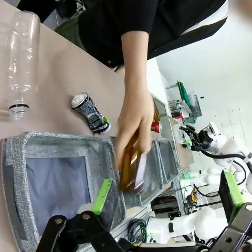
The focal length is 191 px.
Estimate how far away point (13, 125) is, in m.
0.324
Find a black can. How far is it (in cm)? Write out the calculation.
Location: (90, 112)
Endpoints: (75, 95), (104, 133)
Apparent size = sqrt((104 - 75)^2 + (133 - 95)^2) = 48 px
Physical size: about 13.8 cm
Distance from the camera = focal length * physical size / apparent size = 191 * 13.8 / 48 = 54.9 cm
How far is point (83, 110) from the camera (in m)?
0.500
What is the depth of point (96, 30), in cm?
66.9
